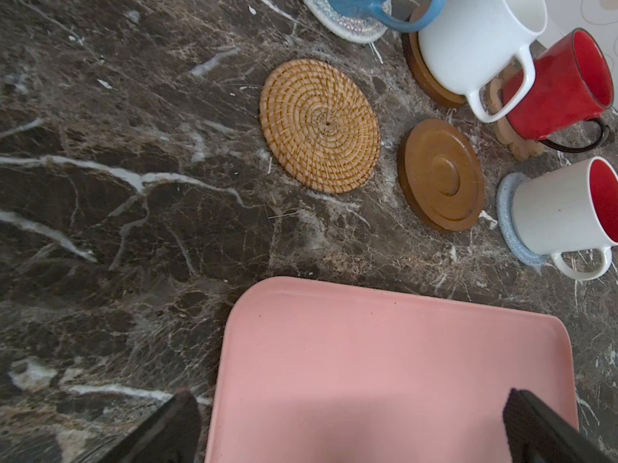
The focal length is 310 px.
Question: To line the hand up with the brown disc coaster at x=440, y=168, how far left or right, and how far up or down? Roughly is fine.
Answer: Right by 9 centimetres / up by 0 centimetres.

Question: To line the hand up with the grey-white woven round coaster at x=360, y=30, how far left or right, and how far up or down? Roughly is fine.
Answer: Right by 1 centimetre / up by 12 centimetres.

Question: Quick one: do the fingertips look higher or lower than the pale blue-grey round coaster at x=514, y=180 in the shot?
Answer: In the shot, the fingertips appear lower than the pale blue-grey round coaster at x=514, y=180.

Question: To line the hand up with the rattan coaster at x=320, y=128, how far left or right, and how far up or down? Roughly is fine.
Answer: Left by 2 centimetres / up by 5 centimetres.

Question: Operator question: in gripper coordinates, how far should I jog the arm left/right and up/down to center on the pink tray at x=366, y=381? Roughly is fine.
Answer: The gripper should go 1 centimetre to the right and 11 centimetres down.

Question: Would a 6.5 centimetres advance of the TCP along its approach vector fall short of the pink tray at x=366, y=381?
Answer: Yep.

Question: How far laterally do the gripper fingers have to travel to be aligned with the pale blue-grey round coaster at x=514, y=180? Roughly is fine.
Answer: Right by 20 centimetres.

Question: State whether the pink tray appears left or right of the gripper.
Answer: Right.

